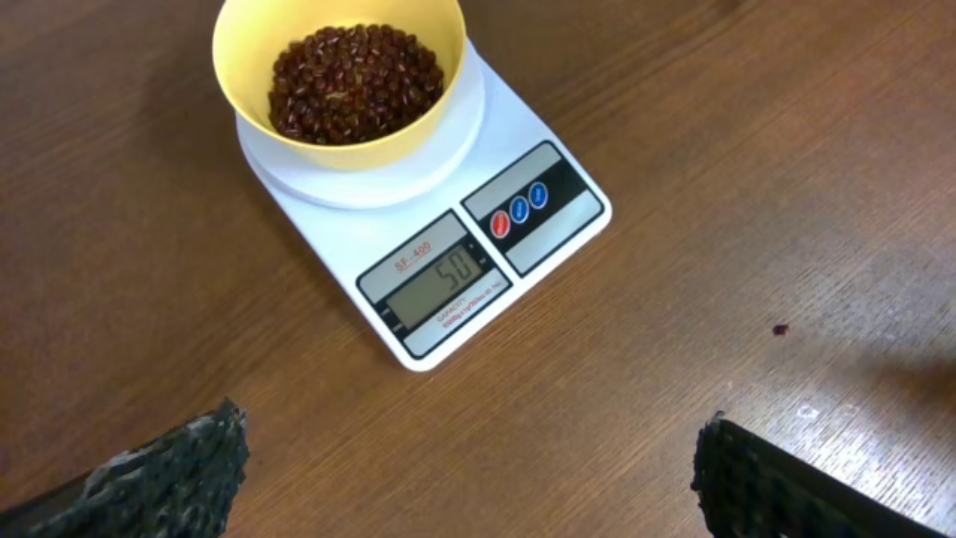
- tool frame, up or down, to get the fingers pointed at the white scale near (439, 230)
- Down.
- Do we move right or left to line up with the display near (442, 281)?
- Left.
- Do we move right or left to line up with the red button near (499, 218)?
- Right.
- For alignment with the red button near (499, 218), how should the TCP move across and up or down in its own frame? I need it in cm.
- Right: 1.2 centimeters and down: 2.4 centimeters.
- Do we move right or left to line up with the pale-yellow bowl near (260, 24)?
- Left.
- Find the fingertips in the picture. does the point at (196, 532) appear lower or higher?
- Lower.
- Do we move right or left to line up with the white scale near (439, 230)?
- Left.
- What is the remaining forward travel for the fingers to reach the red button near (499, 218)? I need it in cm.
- 19.2 centimeters.
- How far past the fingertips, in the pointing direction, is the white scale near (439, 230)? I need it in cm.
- 18.3 centimeters.
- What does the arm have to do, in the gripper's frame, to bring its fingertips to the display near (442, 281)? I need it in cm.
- Left: 1.9 centimeters, down: 5.1 centimeters and forward: 16.7 centimeters.
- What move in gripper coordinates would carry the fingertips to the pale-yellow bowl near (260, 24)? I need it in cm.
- Left: 11.3 centimeters, up: 7.7 centimeters and forward: 20.8 centimeters.
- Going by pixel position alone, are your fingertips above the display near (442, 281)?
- No.
